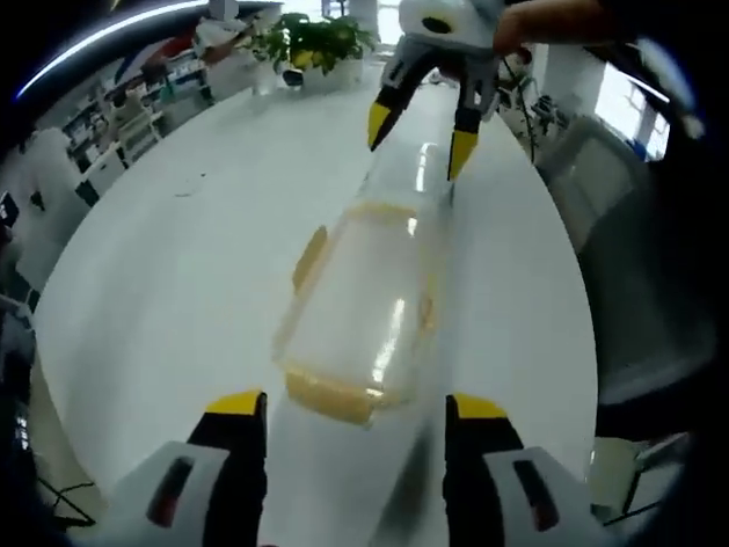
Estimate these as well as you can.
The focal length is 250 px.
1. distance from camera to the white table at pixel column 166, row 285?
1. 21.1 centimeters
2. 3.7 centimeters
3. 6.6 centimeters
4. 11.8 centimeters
1.
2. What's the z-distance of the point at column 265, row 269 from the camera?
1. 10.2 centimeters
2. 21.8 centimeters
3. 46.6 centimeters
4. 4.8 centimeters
2.
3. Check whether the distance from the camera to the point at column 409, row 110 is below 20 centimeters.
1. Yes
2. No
2.
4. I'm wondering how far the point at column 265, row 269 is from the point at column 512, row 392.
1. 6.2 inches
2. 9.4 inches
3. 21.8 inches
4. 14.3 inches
2.
